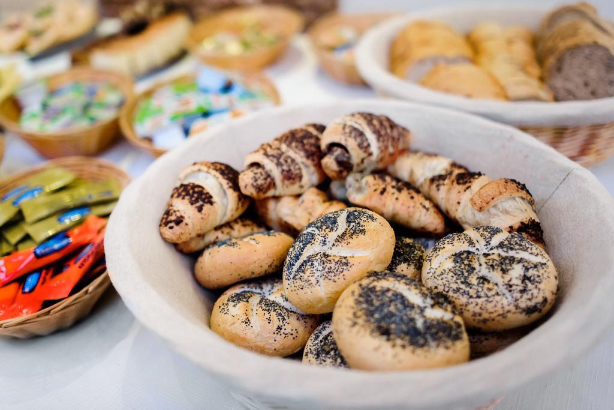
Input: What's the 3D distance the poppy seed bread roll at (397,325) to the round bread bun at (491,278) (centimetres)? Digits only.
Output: 7.2
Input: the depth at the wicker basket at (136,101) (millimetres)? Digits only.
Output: 642
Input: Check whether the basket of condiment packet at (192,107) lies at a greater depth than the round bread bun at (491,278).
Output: yes
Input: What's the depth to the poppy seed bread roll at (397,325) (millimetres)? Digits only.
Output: 307
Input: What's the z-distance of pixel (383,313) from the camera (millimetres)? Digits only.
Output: 311
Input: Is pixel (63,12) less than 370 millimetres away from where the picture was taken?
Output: no
